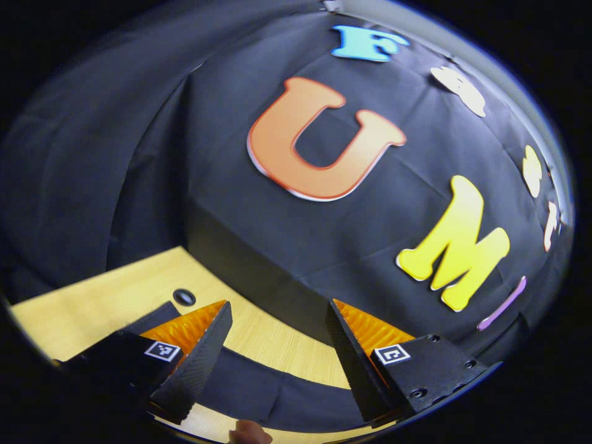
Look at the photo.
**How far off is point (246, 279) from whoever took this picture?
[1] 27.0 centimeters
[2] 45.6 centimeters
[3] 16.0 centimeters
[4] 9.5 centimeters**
[2]

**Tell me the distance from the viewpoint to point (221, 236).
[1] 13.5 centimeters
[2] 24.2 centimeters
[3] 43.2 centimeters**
[3]

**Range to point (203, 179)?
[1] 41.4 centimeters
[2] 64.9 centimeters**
[1]

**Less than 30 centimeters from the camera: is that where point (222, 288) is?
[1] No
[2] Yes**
[1]

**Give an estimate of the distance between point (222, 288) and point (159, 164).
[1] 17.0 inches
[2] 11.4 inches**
[1]

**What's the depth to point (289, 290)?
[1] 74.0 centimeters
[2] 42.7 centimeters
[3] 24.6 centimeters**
[2]

